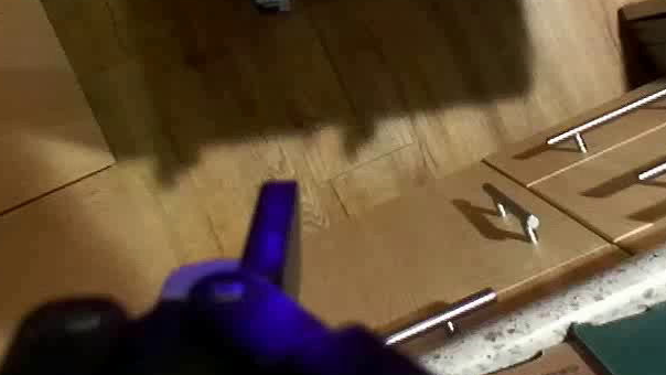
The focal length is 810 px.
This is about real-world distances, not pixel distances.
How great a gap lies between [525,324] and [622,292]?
0.060 meters

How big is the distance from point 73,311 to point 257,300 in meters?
0.024

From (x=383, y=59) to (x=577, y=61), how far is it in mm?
316

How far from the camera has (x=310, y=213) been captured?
133.2cm

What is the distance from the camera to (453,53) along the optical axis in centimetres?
129.2

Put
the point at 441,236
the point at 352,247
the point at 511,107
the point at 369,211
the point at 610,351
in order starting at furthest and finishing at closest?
the point at 511,107
the point at 369,211
the point at 352,247
the point at 441,236
the point at 610,351

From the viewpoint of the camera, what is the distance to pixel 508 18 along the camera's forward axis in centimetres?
128.3

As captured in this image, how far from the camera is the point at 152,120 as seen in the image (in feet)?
4.301

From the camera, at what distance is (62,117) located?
43.98 inches

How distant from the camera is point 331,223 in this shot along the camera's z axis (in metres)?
1.327

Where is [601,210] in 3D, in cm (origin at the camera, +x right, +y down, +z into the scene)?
(24.3, 2.0, 72.9)

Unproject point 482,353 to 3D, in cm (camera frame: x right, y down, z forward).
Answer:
(8.9, 9.8, 48.7)

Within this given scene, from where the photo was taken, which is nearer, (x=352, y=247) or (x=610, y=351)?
(x=610, y=351)

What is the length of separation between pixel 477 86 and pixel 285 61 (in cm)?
31.5

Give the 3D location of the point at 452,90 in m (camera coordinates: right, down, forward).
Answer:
(0.195, -0.157, 1.300)

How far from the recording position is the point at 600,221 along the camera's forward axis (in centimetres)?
69.8

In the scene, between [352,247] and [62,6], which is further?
[62,6]

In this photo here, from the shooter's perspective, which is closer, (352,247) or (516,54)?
(352,247)

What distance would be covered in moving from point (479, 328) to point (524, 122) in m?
0.855

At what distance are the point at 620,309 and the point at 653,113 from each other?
0.588 m

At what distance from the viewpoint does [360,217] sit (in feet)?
3.941

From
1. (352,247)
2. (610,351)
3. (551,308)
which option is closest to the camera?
(610,351)

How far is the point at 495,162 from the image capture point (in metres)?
1.136
